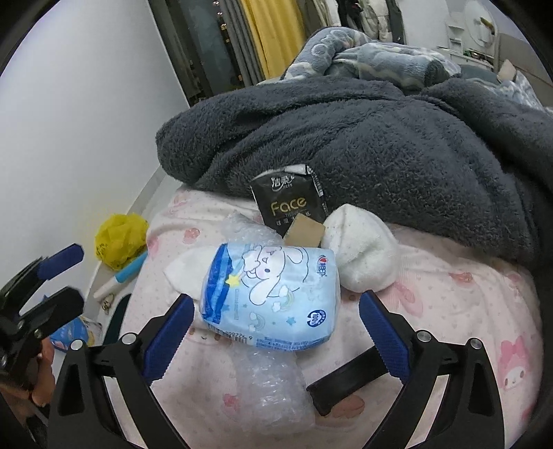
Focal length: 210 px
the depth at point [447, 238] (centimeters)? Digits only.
15.2
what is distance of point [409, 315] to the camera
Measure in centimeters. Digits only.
12.3
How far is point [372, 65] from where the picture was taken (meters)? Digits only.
0.312
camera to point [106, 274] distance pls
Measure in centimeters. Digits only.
86.2
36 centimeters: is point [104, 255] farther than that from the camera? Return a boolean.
True
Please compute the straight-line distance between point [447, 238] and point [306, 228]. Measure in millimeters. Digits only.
142
